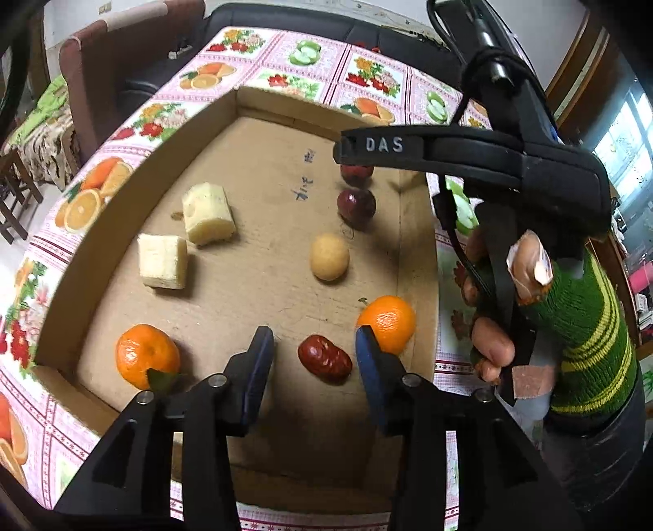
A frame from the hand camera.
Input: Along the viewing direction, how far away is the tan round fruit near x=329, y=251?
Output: About 0.147 metres.
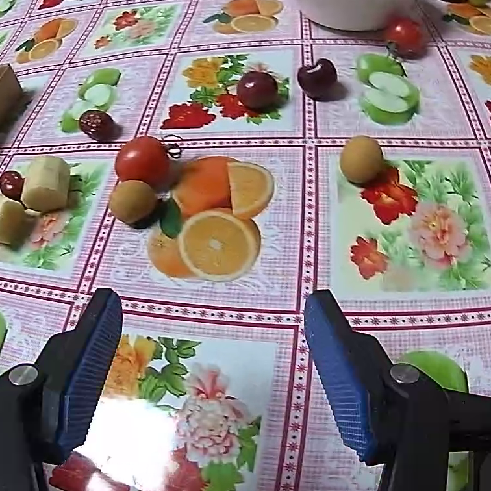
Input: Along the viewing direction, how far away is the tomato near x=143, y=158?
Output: About 0.243 metres.
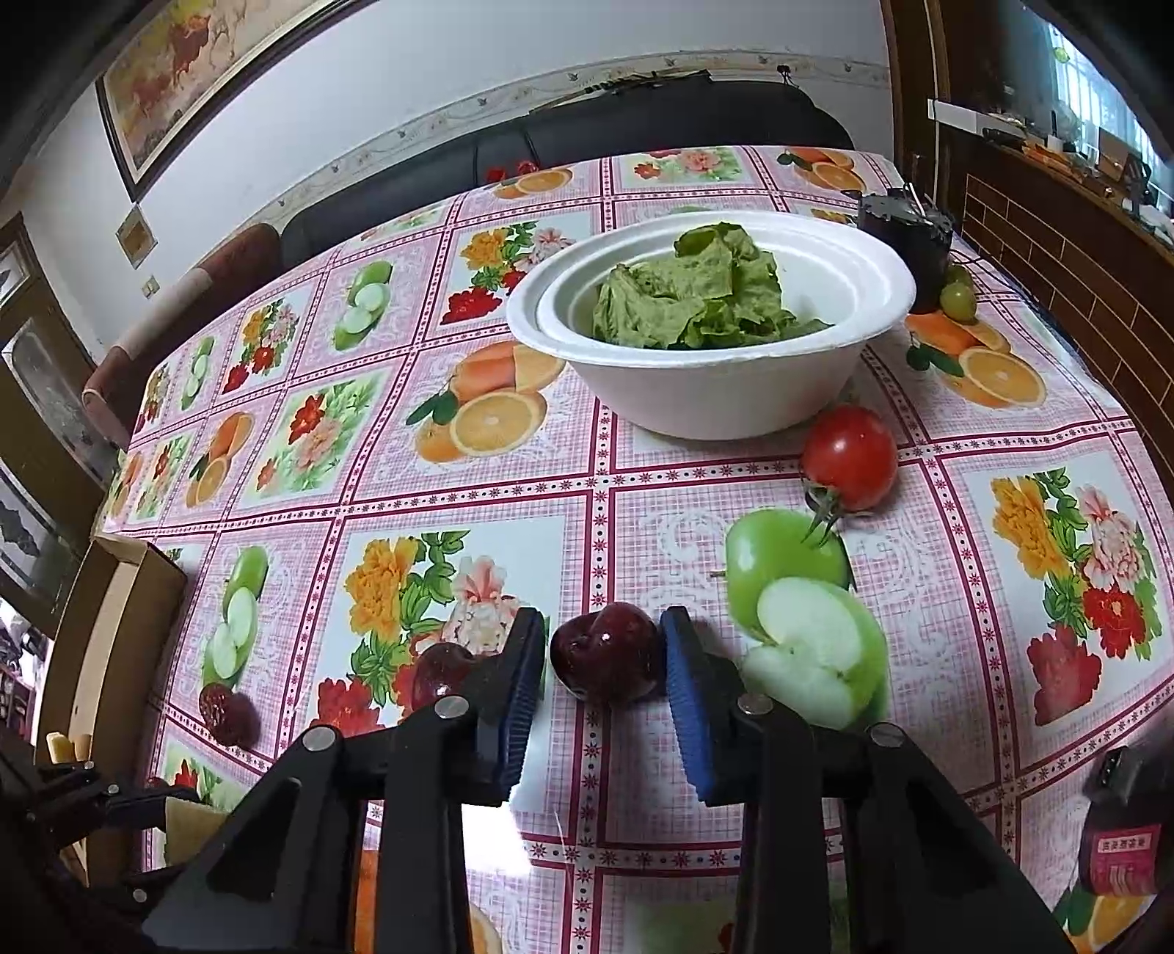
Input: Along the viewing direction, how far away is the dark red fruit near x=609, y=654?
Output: About 0.107 metres.
